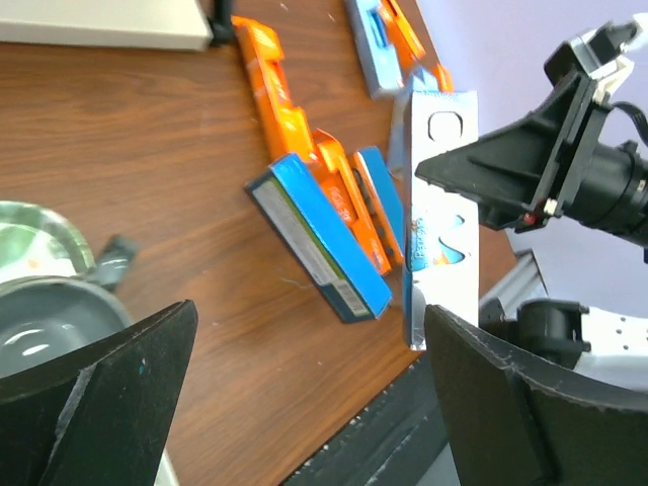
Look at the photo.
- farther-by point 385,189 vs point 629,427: 412 millimeters.
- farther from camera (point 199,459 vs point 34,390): Point 199,459.
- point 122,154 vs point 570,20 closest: Point 122,154.
